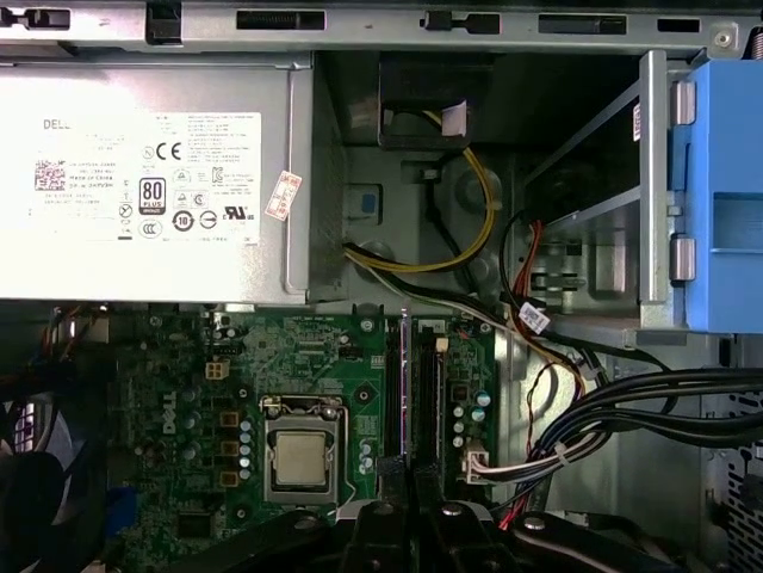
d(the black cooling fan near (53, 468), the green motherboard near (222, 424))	3.7 in
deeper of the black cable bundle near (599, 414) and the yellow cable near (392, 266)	The yellow cable
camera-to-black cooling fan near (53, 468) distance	8.2 in
